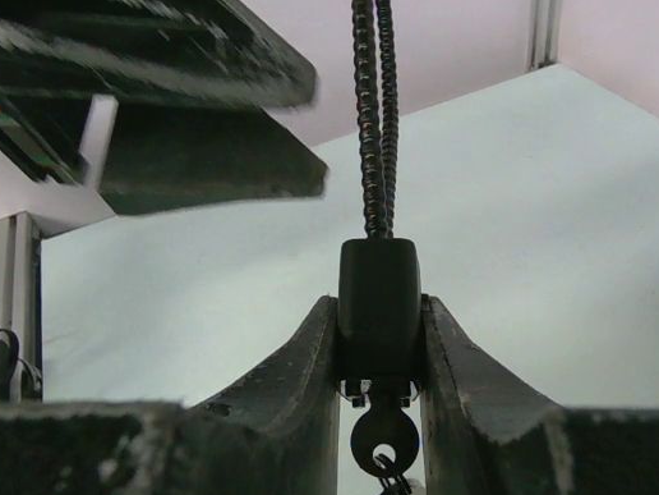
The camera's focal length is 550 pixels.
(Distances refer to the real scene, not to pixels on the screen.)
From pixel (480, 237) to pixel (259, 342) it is 0.230 m.
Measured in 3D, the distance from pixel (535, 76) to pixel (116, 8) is 0.705 m.
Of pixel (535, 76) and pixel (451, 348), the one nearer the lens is pixel (451, 348).
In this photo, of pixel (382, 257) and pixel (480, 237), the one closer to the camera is pixel (382, 257).
